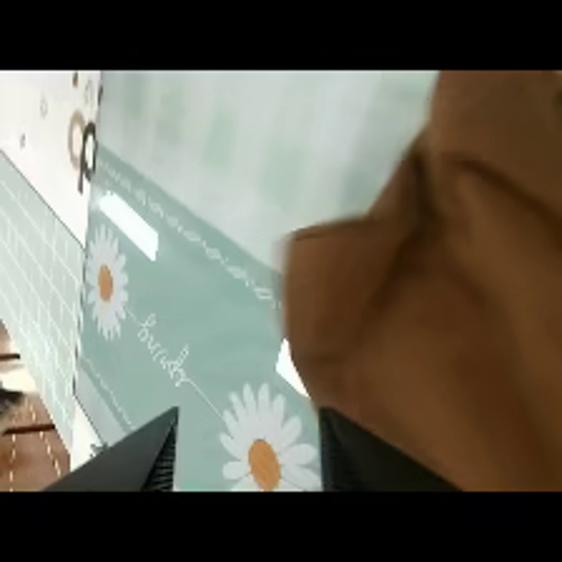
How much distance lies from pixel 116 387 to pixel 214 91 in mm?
369

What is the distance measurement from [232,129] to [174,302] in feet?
0.57

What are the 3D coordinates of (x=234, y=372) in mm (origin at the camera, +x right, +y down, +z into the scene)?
(-7, 47, 449)

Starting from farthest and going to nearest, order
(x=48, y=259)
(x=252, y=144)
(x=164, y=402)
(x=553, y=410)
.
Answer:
(x=48, y=259)
(x=164, y=402)
(x=252, y=144)
(x=553, y=410)

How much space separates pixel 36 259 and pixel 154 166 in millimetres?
453

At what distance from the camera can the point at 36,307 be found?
3.051 ft

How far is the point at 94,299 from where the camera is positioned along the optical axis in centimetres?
69.7

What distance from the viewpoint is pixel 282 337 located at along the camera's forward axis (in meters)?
0.39

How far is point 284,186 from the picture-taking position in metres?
0.37

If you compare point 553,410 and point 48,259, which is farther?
point 48,259

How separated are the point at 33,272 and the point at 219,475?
0.57 meters

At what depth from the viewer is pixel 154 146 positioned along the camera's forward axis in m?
0.52

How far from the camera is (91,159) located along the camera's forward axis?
656 millimetres

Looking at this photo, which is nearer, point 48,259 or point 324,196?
point 324,196

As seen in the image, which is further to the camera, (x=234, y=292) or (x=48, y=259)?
(x=48, y=259)

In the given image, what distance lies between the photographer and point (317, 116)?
33.4 centimetres

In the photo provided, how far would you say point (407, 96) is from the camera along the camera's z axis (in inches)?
11.00

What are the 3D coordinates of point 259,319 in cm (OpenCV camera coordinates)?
(1.1, 0.5, 41.2)

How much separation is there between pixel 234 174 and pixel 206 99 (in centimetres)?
6.6

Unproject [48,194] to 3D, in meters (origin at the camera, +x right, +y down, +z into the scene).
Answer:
(-0.275, -0.166, 0.812)

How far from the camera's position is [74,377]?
2.607ft

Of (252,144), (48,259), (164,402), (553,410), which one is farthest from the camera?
(48,259)

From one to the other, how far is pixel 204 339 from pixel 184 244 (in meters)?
0.08
